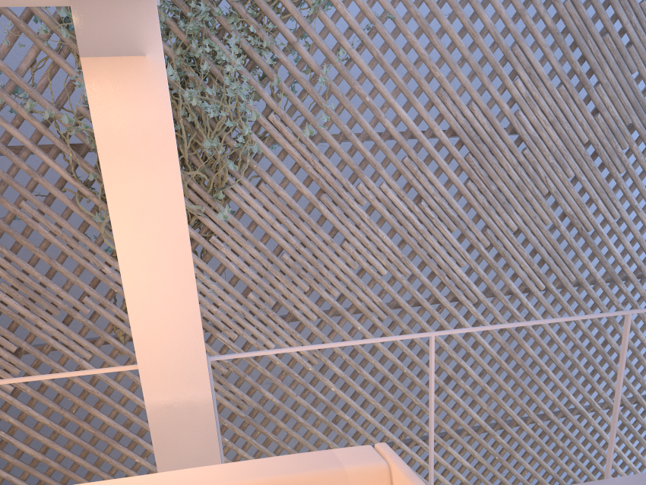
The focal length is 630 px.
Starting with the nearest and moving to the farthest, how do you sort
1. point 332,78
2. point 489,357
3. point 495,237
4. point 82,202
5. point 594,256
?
1. point 495,237
2. point 594,256
3. point 82,202
4. point 332,78
5. point 489,357

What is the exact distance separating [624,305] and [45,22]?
3.20 metres

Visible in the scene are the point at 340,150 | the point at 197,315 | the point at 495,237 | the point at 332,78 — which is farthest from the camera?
the point at 332,78

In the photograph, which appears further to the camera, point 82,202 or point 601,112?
point 82,202

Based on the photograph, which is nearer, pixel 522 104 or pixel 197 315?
pixel 197 315

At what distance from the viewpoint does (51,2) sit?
4.54 feet

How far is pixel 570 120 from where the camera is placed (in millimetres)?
3572

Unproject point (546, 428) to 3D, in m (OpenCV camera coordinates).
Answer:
(1.35, 1.05, 3.64)

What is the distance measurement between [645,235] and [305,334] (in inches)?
106

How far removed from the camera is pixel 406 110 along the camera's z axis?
11.0ft

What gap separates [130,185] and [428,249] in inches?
85.9

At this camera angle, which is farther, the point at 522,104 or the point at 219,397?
the point at 522,104

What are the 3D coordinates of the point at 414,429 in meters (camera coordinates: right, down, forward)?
(0.72, 1.38, 4.72)

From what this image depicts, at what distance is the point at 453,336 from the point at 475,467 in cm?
85

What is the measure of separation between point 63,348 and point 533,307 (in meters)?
2.44

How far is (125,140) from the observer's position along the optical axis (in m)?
1.35

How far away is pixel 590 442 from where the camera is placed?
3771 mm

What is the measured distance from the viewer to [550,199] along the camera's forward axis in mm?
4877

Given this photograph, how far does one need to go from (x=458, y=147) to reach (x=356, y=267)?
768 millimetres

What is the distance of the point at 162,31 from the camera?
9.53 feet

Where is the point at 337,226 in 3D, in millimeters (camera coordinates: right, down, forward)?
(69, -63, 3177)

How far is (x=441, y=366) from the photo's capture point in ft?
11.1

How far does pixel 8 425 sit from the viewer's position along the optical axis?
4070mm
